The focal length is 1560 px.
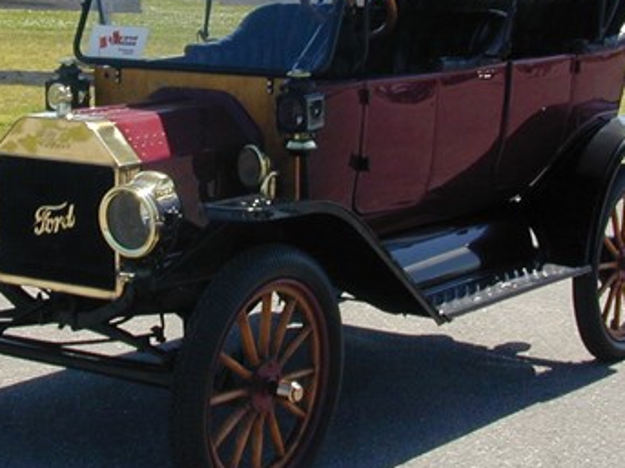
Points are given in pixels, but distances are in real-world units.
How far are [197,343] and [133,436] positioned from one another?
1.18 meters

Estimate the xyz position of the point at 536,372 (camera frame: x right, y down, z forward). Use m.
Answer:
(0.96, 0.60, 6.85)

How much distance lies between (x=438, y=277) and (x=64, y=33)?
22430 mm

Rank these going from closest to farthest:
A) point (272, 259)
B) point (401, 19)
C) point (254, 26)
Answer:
point (272, 259), point (254, 26), point (401, 19)

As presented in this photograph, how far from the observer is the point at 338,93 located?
5.82 meters

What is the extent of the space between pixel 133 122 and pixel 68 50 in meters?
20.2

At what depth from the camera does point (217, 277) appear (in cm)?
487

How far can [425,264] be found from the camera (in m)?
6.39

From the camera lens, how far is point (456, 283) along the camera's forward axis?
21.0ft

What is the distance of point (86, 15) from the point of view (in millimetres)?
6470

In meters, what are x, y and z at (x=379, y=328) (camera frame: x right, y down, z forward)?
(0.32, 0.45, 7.47)

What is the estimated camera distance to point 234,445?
5.34m

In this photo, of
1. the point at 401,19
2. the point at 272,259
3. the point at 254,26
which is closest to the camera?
the point at 272,259

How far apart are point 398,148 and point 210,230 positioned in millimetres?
1301

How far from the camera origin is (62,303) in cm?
536

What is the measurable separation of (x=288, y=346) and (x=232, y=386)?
0.86ft

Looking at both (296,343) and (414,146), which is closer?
(296,343)

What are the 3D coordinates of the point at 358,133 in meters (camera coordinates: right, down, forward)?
(0.17, -0.38, 5.97)

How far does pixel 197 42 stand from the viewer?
619cm

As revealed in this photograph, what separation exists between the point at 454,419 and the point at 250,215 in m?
1.61

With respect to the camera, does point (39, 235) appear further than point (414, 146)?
No

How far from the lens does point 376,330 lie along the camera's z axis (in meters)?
7.44

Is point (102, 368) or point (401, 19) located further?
point (401, 19)
